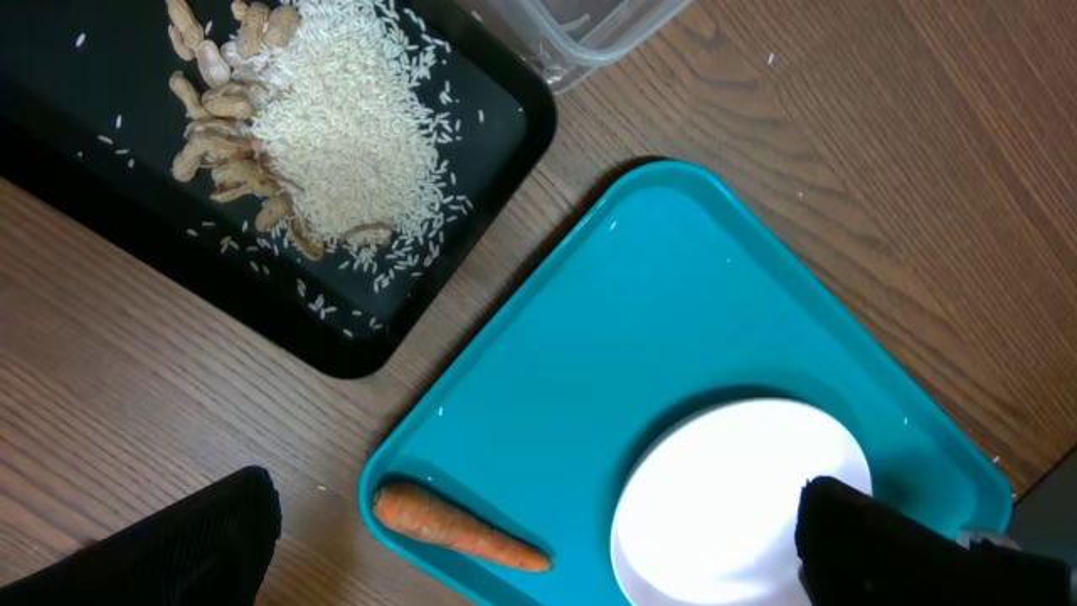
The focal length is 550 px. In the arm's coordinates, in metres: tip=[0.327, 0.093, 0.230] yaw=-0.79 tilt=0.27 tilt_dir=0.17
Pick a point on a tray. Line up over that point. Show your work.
Tray: at (670, 318)
Going straight down, the gripper lands at: (477, 266)
Offset right in the picture ≈ 0.120 m
Offset up in the picture ≈ -0.035 m
Picture right, in the arm's axes = (cos(yaw), sin(yaw)) = (cos(-0.79), sin(-0.79)) = (0.704, -0.710)
Picture up, in the arm's axes = (-sin(yaw), cos(yaw)) = (0.710, 0.704)
Move = offset right * picture right + offset up * picture up = 0.120 * (0.704, -0.710) + (-0.035) * (0.710, 0.704) = (0.060, -0.110) m
Goal = tip + move = (0.327, 0.093) + (0.060, -0.110) = (0.387, -0.017) m
Distance to move = sqrt(0.060^2 + (-0.110)^2) = 0.125 m
Already lined up (within 0.02 m)? 0.125 >= 0.02, so no
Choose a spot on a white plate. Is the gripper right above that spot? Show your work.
White plate: at (704, 519)
Going straight down, the gripper lands at: (477, 266)
Offset right in the picture ≈ 0.156 m
Offset up in the picture ≈ -0.181 m
Picture right, in the arm's axes = (cos(yaw), sin(yaw)) = (cos(-0.79), sin(-0.79)) = (0.704, -0.710)
Picture up, in the arm's axes = (-sin(yaw), cos(yaw)) = (0.710, 0.704)
Move = offset right * picture right + offset up * picture up = 0.156 * (0.704, -0.710) + (-0.181) * (0.710, 0.704) = (-0.019, -0.238) m
Goal = tip + move = (0.327, 0.093) + (-0.019, -0.238) = (0.308, -0.145) m
Distance to move = sqrt((-0.019)^2 + (-0.238)^2) = 0.239 m
Lined up (within 0.02 m)? 0.239 >= 0.02, so no
